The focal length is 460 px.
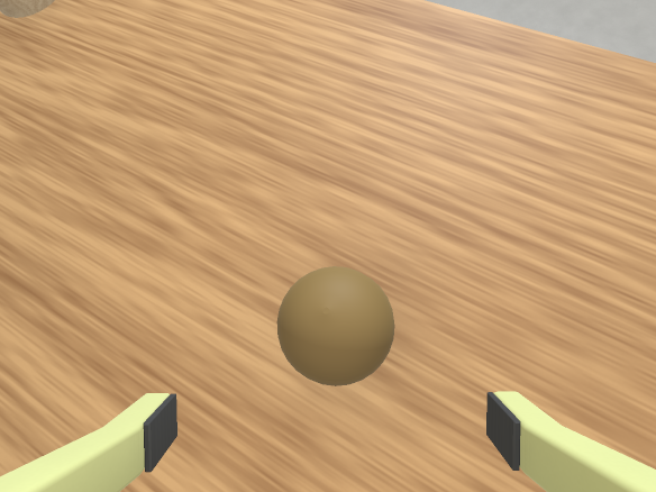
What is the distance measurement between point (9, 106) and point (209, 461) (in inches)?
9.31

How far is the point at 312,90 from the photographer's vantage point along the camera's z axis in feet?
0.778

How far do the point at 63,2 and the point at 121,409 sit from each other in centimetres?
26.4

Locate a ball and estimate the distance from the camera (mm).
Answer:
(335,326), 146 mm

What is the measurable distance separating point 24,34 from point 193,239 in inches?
7.89

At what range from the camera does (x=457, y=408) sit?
0.170 meters

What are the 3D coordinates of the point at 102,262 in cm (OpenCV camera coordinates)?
(-10.8, 0.8, 21.9)

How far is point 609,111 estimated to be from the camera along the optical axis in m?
0.205

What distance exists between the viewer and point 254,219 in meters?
0.214

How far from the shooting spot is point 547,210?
193 millimetres

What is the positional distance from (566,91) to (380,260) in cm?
11.9

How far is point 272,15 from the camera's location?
0.861 ft

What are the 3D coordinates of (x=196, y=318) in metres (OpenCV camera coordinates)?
(-0.058, 0.032, 0.200)

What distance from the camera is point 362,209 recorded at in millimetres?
207

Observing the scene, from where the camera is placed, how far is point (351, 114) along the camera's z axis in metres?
0.228

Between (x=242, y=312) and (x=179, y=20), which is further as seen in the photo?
(x=179, y=20)

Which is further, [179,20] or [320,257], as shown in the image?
[179,20]
